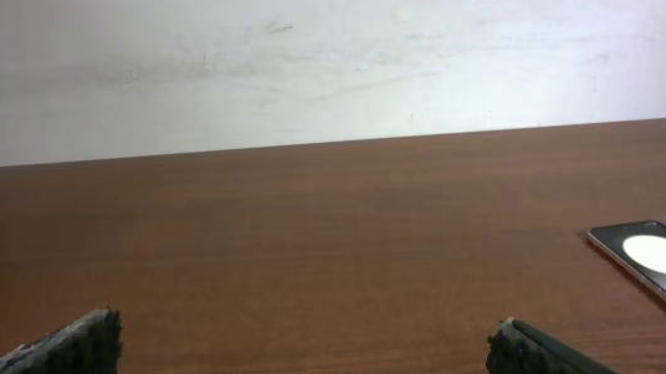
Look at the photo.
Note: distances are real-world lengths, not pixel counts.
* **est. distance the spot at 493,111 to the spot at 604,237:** 28.5 cm
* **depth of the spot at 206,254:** 39.9 cm
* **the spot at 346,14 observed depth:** 54.1 cm
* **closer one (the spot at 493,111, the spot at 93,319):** the spot at 93,319
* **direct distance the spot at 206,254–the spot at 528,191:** 36.0 cm
